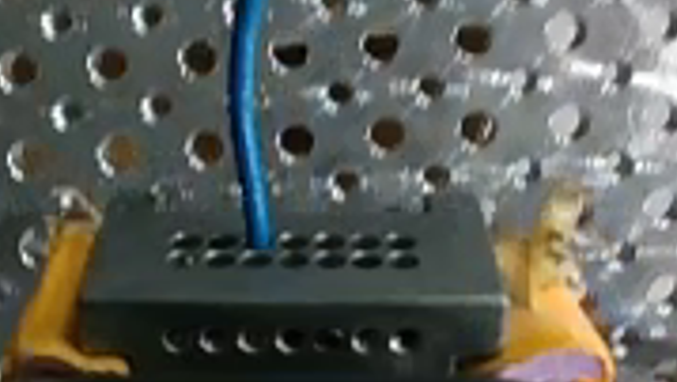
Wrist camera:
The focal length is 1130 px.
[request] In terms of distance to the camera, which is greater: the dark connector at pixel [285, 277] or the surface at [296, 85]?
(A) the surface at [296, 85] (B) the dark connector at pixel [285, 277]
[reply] A
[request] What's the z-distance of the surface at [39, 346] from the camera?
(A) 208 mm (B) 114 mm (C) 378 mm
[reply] B
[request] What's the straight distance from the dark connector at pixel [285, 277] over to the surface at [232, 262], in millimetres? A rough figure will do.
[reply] 7 mm.
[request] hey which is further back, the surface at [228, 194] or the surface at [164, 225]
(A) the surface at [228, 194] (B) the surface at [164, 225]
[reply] A
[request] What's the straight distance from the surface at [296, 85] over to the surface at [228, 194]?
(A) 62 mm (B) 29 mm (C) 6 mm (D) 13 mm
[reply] B
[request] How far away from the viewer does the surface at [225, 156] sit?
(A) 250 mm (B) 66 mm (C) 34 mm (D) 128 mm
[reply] A
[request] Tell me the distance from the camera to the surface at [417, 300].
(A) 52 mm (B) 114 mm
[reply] B
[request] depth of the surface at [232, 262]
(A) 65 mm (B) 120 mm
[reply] B
